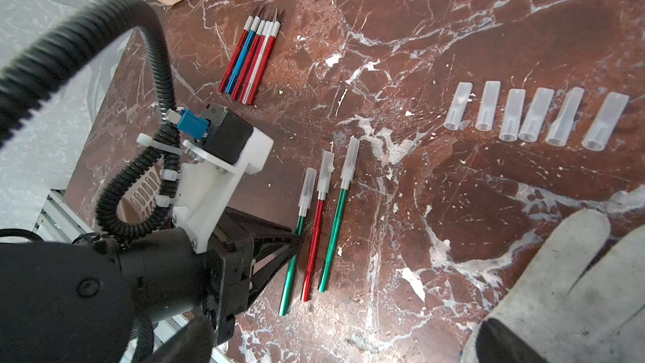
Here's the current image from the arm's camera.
From the end effector fingertips to the glove seen at 616,298 it is 7.5 in.
